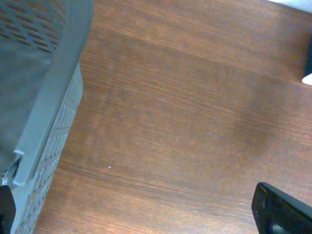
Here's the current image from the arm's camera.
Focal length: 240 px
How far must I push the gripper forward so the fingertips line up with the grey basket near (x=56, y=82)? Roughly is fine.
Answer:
8cm
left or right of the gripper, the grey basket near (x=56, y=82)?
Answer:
left
